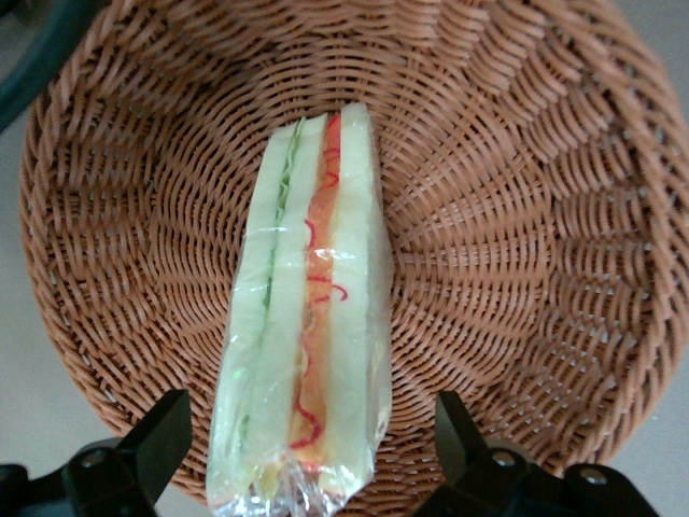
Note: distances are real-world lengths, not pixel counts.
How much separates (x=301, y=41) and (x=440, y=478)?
0.759 feet

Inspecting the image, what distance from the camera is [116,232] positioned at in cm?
22.5

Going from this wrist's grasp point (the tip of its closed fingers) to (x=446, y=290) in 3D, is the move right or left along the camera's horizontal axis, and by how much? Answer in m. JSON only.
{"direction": "right", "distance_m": 0.061}

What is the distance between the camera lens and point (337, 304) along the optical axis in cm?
13.7

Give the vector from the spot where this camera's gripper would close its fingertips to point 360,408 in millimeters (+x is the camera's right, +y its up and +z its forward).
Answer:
(16, 9, -37)

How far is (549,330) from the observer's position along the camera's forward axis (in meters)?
0.207

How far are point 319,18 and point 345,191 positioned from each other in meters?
0.086

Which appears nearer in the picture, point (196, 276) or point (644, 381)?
point (644, 381)

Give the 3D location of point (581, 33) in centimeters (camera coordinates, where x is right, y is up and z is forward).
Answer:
(7.6, 7.5, 13.5)

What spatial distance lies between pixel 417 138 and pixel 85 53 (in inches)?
5.60

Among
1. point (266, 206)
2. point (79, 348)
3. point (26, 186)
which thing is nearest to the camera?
point (266, 206)

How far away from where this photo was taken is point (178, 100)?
20.5 centimetres

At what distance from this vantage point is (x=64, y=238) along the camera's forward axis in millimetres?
207

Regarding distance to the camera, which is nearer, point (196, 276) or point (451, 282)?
point (451, 282)

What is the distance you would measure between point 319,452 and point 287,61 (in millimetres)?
168

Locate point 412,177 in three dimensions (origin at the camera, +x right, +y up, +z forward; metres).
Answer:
(0.031, 0.041, 0.197)

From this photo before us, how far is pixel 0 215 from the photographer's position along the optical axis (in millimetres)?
263

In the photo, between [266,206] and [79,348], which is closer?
[266,206]

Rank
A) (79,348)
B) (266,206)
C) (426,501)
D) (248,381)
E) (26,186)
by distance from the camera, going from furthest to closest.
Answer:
(79,348), (26,186), (266,206), (248,381), (426,501)

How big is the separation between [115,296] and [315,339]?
15.5cm

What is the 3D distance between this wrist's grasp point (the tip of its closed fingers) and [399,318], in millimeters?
71

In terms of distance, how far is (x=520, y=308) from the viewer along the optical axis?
0.208 meters

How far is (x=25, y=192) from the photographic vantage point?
0.193 meters

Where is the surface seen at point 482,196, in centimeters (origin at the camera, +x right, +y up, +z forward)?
(6.3, 3.1, 19.4)

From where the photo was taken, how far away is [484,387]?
0.745ft

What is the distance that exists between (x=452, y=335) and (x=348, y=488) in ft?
0.373

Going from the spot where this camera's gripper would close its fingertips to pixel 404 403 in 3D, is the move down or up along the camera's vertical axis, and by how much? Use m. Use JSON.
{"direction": "down", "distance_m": 0.026}
